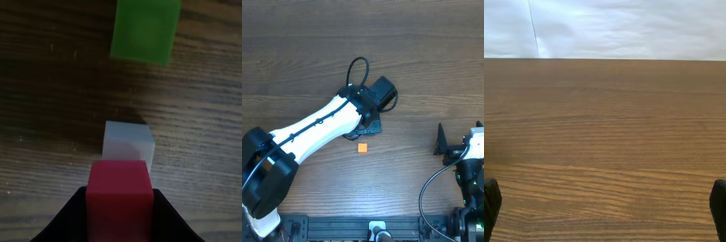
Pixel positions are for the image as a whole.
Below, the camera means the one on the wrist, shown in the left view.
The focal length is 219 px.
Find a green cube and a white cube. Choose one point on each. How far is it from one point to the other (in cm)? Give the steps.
Green cube: pixel (146, 30), depth: about 9.1 cm
White cube: pixel (129, 142), depth: about 11.2 cm
Offset across the image: about 4.9 cm
Depth offset = 11.2 - 9.1 = 2.1 cm
Distance = sqrt(offset across the image^2 + depth offset^2) = sqrt(4.9^2 + 2.1^2) = 5.3 cm
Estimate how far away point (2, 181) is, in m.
0.143
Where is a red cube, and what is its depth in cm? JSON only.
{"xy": [120, 193], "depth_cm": 7.9}
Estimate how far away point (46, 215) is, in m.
0.152
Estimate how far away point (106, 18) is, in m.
0.113
